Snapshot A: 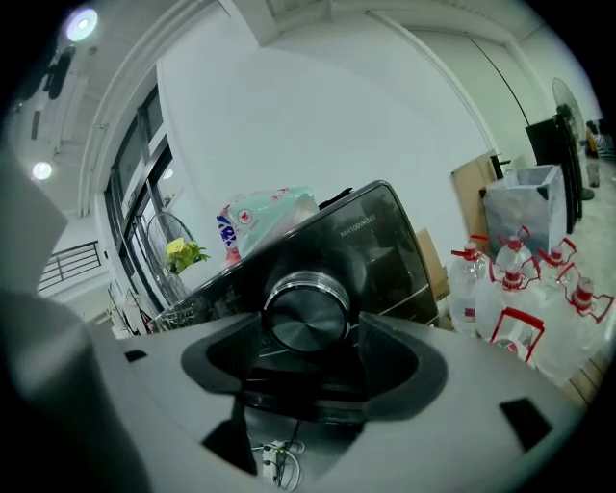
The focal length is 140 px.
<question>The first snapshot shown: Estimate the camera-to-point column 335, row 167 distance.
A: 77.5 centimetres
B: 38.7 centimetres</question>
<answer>A</answer>
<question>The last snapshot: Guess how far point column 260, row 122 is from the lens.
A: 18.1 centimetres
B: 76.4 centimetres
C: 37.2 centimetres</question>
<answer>B</answer>
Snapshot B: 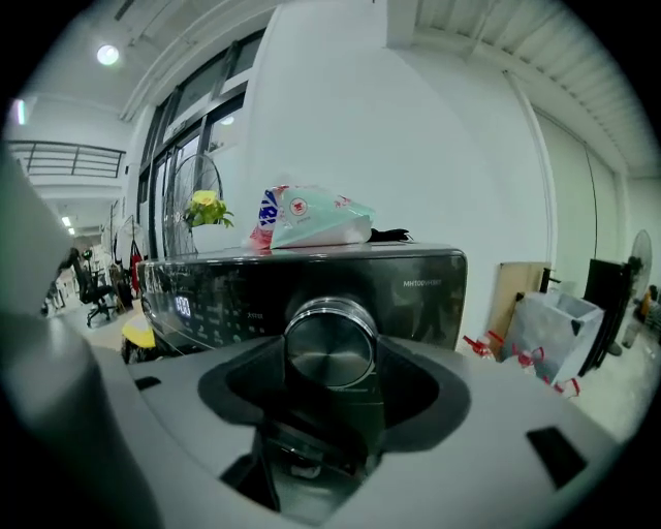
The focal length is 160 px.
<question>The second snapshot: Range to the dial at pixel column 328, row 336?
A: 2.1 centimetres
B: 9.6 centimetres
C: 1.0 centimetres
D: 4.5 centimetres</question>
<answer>B</answer>
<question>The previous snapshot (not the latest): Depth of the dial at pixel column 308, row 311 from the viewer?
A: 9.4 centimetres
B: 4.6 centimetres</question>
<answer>A</answer>
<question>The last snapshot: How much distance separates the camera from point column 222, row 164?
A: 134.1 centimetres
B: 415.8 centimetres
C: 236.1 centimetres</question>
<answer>A</answer>
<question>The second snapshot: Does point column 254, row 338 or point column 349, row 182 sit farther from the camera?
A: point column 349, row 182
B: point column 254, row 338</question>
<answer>A</answer>
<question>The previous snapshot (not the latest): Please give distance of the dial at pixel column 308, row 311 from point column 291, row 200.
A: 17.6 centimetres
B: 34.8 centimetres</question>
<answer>A</answer>
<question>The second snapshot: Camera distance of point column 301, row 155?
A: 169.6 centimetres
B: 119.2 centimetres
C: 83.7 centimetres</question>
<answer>C</answer>
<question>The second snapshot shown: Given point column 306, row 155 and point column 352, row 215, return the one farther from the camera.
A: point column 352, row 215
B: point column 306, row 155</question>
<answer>B</answer>
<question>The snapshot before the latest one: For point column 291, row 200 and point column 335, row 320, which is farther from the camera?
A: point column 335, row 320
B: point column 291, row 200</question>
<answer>B</answer>
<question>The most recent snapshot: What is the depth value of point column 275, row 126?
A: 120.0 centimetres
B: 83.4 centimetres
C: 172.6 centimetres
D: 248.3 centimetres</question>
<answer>B</answer>
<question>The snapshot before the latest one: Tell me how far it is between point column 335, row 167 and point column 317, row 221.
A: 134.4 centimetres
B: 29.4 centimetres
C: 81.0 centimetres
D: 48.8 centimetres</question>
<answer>C</answer>
